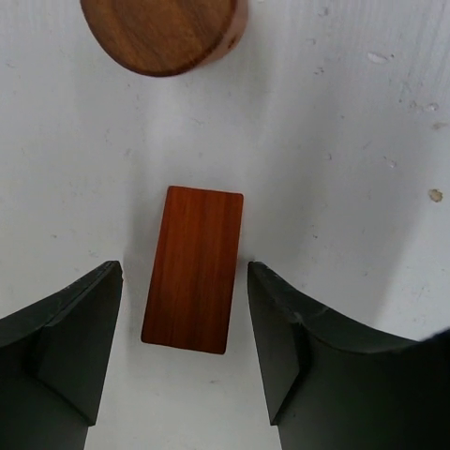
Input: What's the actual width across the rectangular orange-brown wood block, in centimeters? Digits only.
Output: 2.9
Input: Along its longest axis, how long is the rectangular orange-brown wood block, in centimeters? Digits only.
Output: 5.6
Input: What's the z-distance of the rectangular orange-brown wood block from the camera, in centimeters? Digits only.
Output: 12.5
